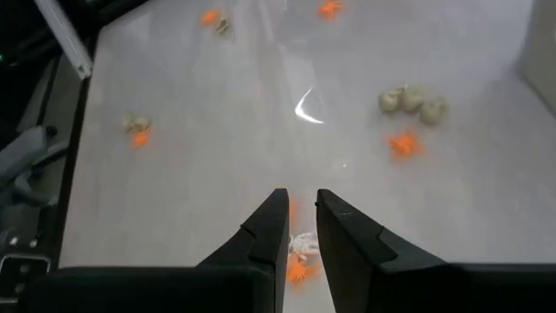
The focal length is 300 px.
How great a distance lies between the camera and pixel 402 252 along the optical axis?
0.06m

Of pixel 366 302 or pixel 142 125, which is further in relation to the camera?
pixel 142 125

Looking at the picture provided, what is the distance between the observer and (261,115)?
300mm

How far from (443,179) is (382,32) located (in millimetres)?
155

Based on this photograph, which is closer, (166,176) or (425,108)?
(425,108)

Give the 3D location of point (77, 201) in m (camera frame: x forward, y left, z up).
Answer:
(0.355, 0.241, -0.054)

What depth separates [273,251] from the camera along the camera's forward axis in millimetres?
64

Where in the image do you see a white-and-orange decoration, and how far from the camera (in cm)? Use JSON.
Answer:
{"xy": [300, 253], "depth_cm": 21.9}

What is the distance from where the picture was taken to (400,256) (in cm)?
6.2

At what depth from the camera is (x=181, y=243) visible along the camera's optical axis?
0.27 metres

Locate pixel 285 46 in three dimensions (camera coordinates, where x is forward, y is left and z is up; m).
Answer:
(0.328, -0.009, 0.122)

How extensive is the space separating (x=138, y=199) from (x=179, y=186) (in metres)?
0.05

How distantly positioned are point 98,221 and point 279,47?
278 mm

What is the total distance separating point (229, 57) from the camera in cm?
35.8

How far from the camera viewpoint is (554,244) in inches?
6.78

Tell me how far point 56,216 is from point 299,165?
0.31m

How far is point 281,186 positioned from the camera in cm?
25.8

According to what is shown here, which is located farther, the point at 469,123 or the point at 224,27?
the point at 224,27
